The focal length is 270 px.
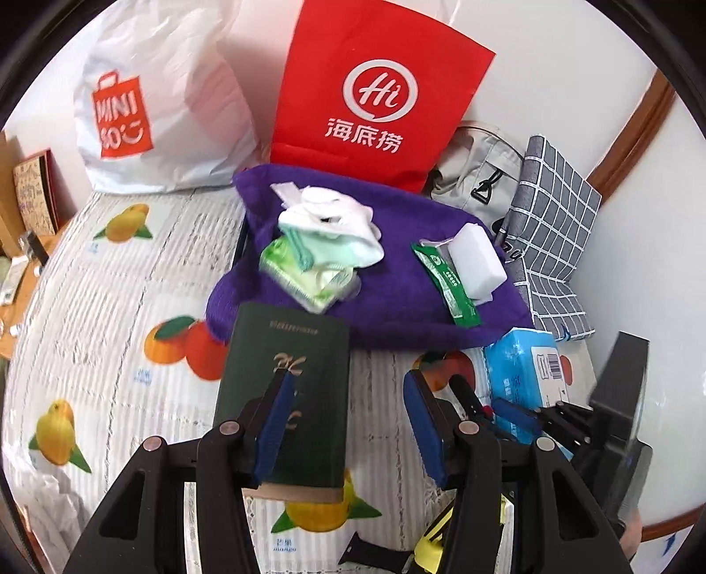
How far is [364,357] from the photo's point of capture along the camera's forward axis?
244 millimetres

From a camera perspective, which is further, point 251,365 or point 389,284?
point 389,284

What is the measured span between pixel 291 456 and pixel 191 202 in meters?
0.297

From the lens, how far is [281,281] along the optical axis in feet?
0.739

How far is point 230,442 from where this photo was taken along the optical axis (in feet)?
0.220

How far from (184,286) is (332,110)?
256 millimetres

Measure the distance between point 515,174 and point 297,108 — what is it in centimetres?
32.9

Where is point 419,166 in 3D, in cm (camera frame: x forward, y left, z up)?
(33.4, -9.9, 19.5)

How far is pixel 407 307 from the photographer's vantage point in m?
0.283

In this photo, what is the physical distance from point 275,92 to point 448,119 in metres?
0.246

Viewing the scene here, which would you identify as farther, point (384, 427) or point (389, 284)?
point (389, 284)

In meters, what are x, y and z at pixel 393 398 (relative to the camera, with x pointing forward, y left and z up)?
(0.233, -0.040, -0.083)

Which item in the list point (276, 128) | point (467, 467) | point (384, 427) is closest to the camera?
point (467, 467)

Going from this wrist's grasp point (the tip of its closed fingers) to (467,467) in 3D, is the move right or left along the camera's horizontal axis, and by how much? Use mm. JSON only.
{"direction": "right", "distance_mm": 33}

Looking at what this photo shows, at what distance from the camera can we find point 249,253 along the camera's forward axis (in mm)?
233

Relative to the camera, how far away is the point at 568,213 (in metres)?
0.338

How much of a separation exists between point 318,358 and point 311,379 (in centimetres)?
1.5

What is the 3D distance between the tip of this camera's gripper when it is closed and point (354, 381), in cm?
10.5

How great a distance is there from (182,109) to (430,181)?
0.383m

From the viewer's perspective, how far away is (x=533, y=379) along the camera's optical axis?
21.9 cm

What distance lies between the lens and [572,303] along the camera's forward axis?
396 mm

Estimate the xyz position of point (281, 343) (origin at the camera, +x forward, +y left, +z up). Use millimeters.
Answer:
(162, 41, -22)

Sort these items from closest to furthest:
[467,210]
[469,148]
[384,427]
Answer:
[384,427] < [469,148] < [467,210]

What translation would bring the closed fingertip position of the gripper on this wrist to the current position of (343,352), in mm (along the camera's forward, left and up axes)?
(43, 3, 5)

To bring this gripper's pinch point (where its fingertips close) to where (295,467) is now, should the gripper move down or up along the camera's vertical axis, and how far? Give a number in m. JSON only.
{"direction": "down", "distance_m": 0.053}

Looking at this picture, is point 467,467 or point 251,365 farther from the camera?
point 251,365

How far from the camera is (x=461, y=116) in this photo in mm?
264
